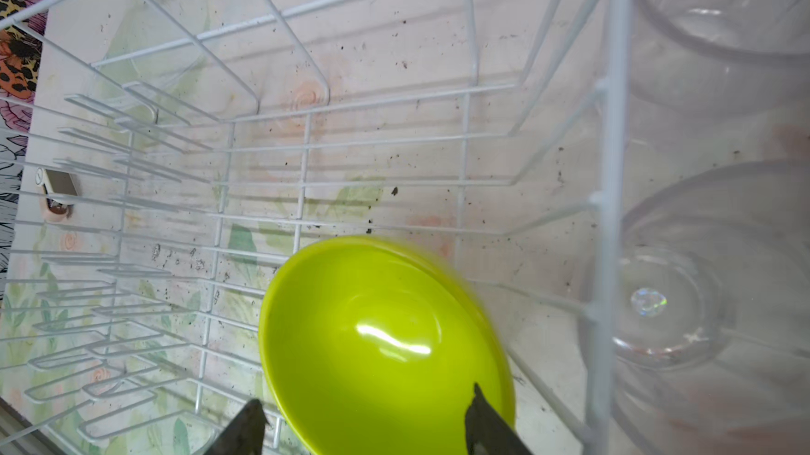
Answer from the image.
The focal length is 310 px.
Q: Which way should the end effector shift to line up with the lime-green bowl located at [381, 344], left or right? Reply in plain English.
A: Right, no doubt.
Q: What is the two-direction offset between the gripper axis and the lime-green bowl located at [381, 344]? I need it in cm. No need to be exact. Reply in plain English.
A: The gripper should go 1 cm right and 3 cm down.
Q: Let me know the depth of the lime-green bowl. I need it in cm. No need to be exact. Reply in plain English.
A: 16 cm or so.
